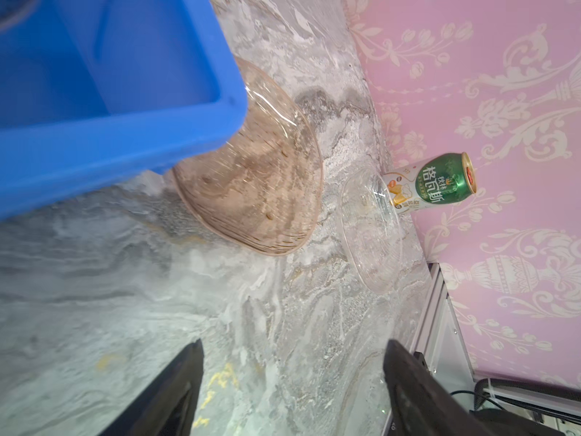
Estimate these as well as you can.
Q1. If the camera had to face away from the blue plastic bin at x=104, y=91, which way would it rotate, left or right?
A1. Right.

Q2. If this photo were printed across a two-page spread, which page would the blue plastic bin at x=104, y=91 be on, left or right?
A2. Left.

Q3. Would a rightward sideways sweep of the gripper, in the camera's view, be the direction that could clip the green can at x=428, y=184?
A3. Yes.

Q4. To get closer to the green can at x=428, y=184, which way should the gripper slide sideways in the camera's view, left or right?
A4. Right.

